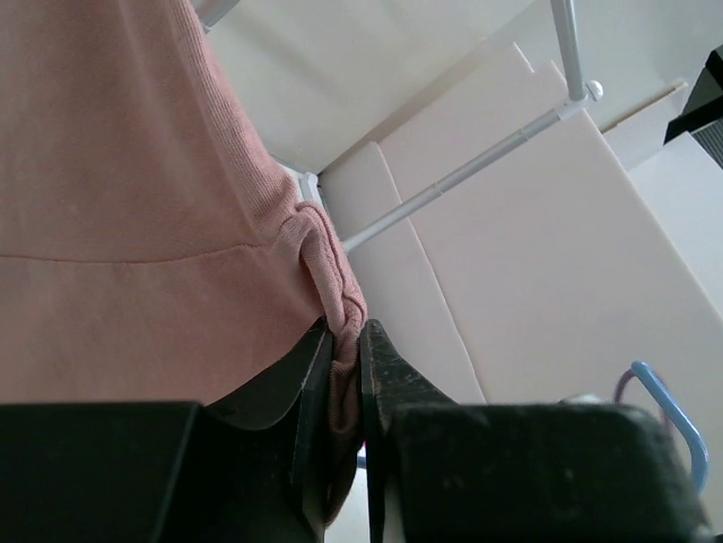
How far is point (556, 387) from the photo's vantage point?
2.468 feet

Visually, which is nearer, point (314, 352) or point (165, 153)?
point (314, 352)

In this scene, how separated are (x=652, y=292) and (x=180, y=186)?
74.3 cm

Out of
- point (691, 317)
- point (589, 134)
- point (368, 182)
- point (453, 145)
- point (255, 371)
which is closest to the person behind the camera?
point (255, 371)

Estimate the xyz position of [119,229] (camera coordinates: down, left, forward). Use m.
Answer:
(-0.020, 0.100, 0.180)

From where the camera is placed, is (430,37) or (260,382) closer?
(260,382)

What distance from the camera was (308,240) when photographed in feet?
0.446

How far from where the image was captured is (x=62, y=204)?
18.6 centimetres

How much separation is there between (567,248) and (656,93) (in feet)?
3.267

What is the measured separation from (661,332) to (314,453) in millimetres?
766

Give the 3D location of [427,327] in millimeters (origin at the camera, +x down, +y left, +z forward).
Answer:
(98, -125, 877)

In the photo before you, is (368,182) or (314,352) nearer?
(314,352)

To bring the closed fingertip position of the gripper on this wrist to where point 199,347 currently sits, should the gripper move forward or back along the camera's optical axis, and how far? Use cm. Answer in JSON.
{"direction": "forward", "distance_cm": 2.1}

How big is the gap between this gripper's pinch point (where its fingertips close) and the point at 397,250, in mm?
780

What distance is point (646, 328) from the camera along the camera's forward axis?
691 millimetres

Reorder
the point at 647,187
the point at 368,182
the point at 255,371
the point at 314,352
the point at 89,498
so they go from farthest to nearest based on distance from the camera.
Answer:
the point at 647,187 → the point at 368,182 → the point at 255,371 → the point at 314,352 → the point at 89,498

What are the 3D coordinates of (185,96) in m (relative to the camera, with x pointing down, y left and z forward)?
(-0.065, 0.065, 0.159)

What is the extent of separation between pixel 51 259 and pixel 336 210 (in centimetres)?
83.3

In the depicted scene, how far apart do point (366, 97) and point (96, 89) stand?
2.379 feet

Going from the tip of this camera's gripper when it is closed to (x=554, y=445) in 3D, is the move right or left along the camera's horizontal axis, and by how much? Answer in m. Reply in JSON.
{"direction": "right", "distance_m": 0.020}

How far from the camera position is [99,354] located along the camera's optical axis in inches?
7.01

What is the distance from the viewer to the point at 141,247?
0.177 meters

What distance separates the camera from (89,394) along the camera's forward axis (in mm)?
179

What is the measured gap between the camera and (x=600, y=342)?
72.3cm

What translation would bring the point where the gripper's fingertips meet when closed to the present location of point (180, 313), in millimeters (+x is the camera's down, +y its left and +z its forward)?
(-2, 66, 22)

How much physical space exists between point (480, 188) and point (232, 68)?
1.582ft

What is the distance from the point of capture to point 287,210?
5.54 inches
